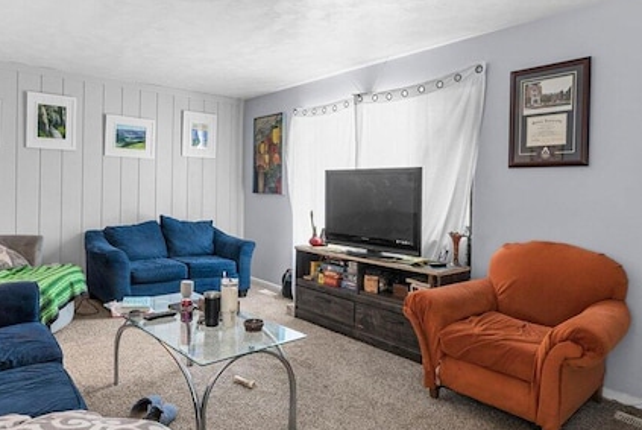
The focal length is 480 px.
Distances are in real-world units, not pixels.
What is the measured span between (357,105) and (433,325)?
8.08 feet

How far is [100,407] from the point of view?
2599mm

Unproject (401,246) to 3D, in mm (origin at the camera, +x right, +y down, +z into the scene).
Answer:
(628, 249, 3883)

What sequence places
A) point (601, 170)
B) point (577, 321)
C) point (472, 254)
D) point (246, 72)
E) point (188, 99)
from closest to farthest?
point (577, 321)
point (601, 170)
point (472, 254)
point (246, 72)
point (188, 99)

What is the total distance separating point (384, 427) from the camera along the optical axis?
2572 mm

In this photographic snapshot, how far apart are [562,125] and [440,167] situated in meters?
0.94

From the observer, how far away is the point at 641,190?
2922 millimetres

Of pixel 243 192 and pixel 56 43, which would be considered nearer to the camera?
pixel 56 43

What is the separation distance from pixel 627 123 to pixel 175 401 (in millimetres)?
3095

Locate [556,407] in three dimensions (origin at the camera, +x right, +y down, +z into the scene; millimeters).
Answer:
(1105, 909, 2393)

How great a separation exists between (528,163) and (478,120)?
0.50 m

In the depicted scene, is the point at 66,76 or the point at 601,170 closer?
the point at 601,170

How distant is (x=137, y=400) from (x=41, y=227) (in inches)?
116

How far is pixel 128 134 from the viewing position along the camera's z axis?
208 inches

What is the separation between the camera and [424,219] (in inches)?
159

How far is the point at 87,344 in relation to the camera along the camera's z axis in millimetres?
3635

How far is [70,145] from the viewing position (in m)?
4.91

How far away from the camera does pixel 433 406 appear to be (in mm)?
2842

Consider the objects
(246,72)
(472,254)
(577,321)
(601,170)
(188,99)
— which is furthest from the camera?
(188,99)

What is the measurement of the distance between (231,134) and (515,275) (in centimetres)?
413

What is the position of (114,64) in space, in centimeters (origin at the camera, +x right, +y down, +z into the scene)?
(-201, -146, 450)

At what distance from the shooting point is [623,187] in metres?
2.99

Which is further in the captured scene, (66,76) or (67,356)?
(66,76)
